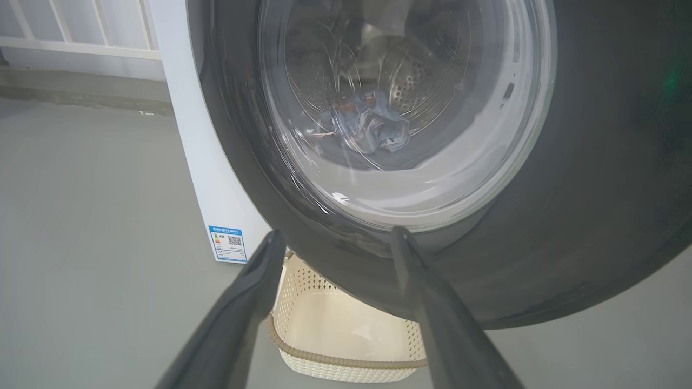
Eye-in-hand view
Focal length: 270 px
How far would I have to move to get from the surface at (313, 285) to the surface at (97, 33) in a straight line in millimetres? The real-world distance between the surface at (313, 285) and the surface at (97, 33) is approximately 1228 millimeters.
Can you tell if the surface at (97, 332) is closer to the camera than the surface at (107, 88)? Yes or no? yes
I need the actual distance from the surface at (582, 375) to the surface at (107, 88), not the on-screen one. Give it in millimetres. The distance separating the surface at (582, 375) and the surface at (107, 88) is roughly 1696 millimeters.
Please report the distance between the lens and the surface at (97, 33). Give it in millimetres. The distance between the camera and the surface at (97, 33) comes out to 929 millimeters.
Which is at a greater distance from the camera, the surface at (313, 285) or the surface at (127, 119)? Between the surface at (313, 285) and the surface at (127, 119), the more distant from the lens is the surface at (127, 119).
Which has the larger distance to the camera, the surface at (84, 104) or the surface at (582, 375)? Ranking the surface at (84, 104) and the surface at (582, 375) by depth, the farther comes out as the surface at (84, 104).
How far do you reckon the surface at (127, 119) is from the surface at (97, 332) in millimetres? The surface at (127, 119) and the surface at (97, 332) sit about 878 millimeters from each other.
